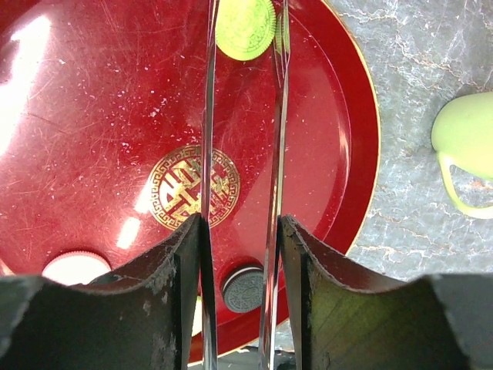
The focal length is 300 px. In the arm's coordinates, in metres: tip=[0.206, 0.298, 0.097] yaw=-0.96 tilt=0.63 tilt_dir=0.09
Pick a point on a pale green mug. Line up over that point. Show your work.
Pale green mug: at (463, 126)
Going straight down, the gripper lands at: (202, 174)
Error right in the image ≈ 0.232 m
Error up in the image ≈ 0.026 m
Image right, in the arm's axes = (cos(yaw), sin(yaw)) = (cos(-0.96), sin(-0.96)) = (0.574, -0.819)
Image up, in the arm's axes = (-sin(yaw), cos(yaw)) = (0.819, 0.574)
Move = error right × image right + error up × image up = 0.232 × (0.574, -0.819) + 0.026 × (0.819, 0.574) = (0.154, -0.175) m
Target = tip + move = (0.206, 0.298) + (0.154, -0.175) = (0.360, 0.123) m
Length of the move = √(0.154² + (-0.175)²) = 0.233 m
Lined up to begin with (within 0.02 m)? 0.233 ≥ 0.02, so no
